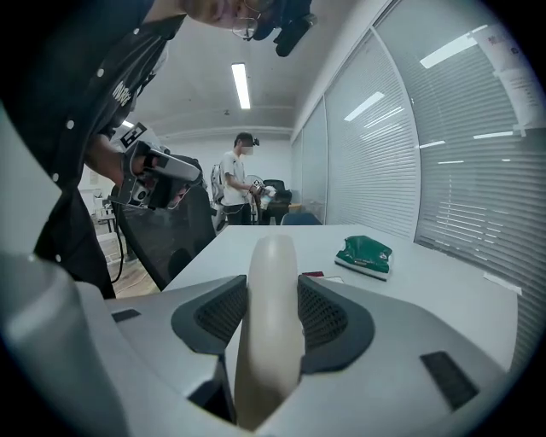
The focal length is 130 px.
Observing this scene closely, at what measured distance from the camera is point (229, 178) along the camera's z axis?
1329mm

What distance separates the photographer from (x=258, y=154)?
3.48 m

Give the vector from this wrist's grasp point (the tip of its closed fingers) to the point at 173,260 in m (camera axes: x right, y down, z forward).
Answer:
(-0.393, 0.126, 0.319)

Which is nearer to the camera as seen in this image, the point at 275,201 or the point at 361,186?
the point at 361,186

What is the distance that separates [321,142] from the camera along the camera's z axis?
5.108 feet

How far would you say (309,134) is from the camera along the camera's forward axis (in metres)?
1.96

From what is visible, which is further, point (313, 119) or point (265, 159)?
point (265, 159)

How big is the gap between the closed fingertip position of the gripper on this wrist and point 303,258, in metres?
0.34

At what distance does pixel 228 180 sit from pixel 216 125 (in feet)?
10.14

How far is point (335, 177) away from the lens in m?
1.29

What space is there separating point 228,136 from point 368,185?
386.6 cm

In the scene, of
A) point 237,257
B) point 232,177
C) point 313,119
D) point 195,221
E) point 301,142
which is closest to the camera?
point 237,257

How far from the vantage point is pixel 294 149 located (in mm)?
3015

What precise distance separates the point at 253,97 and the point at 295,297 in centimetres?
400.9

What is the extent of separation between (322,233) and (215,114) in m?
4.05

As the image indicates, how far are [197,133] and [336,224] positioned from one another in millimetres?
4279

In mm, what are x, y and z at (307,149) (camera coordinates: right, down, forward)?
(607, -1189, 2129)

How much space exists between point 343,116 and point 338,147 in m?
0.32

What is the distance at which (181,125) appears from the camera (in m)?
2.94

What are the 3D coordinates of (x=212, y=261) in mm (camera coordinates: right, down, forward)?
(-201, 151, 391)

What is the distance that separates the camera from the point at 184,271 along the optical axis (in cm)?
31.8

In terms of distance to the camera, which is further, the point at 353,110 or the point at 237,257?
the point at 353,110

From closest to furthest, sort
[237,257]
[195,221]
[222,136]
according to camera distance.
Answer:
[237,257]
[195,221]
[222,136]

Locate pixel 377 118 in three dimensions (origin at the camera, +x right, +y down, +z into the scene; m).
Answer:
(0.718, -0.677, 0.616)

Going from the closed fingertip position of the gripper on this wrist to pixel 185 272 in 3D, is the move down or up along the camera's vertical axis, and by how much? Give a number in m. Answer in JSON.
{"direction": "down", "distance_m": 0.112}

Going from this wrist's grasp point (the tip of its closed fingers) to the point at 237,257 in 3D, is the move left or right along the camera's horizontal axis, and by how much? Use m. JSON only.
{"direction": "left", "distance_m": 0.119}

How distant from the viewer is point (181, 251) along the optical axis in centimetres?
47.5
